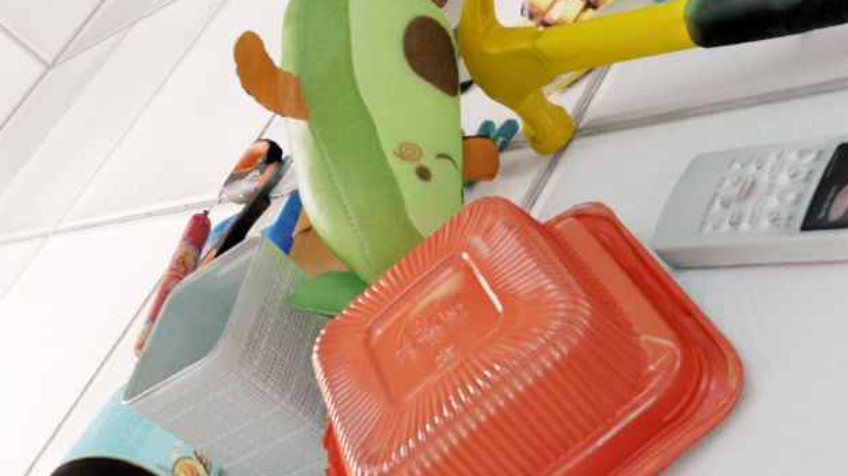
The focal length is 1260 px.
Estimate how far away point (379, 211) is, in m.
0.790
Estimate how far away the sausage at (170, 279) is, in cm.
88.0
